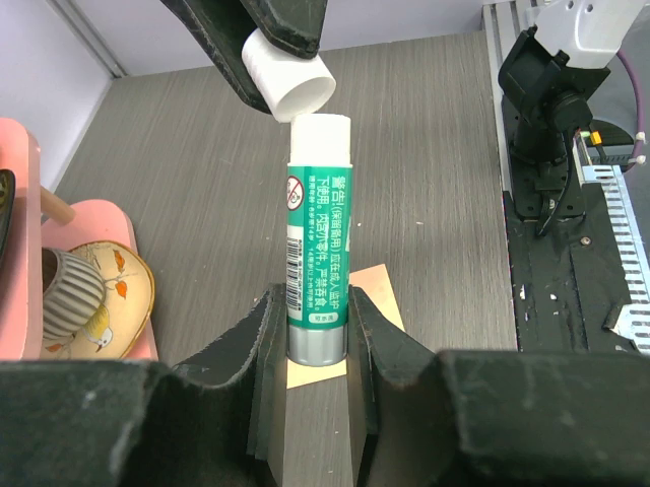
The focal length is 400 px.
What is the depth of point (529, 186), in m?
0.46
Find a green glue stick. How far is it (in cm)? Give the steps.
Pixel: (317, 254)
Edge pixels: (319, 114), (319, 366)
Size in pixels = 366 − 114 = 252 px
Physical size ≈ 7.3 cm
Depth = focal length × physical size ÷ size in pixels = 400 × 7.3 ÷ 252 = 11.6 cm
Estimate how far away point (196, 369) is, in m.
0.07
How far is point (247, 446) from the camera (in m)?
0.07
